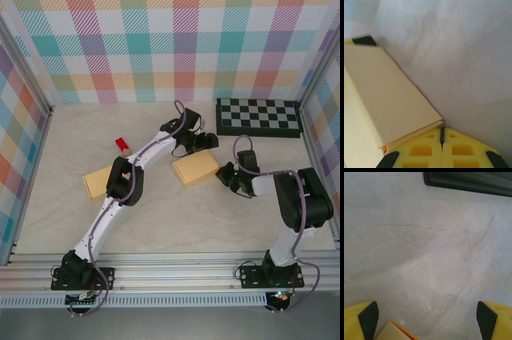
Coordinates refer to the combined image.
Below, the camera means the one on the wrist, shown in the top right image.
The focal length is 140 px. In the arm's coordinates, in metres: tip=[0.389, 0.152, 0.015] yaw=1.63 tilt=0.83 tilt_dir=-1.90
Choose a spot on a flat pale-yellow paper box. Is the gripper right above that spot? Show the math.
Flat pale-yellow paper box: pixel (382, 105)
Going straight down, the gripper lands at: (445, 134)
Gap right in the picture ≈ -0.024 m
Gap up in the picture ≈ 0.023 m
Picture right, in the arm's axes = (cos(yaw), sin(yaw)) = (cos(1.63), sin(1.63)) = (-0.059, 0.998)
Picture up, in the arm's axes = (-sin(yaw), cos(yaw)) = (-0.998, -0.059)
Move = gap right · picture right + gap up · picture up = -0.024 · (-0.059, 0.998) + 0.023 · (-0.998, -0.059) = (-0.022, -0.025) m
Goal = tip + move = (0.389, 0.152) + (-0.022, -0.025) = (0.367, 0.127) m
Length of the move = √((-0.022)² + (-0.025)²) = 0.033 m
Lined up (within 0.02 m)? 0.033 ≥ 0.02, so no
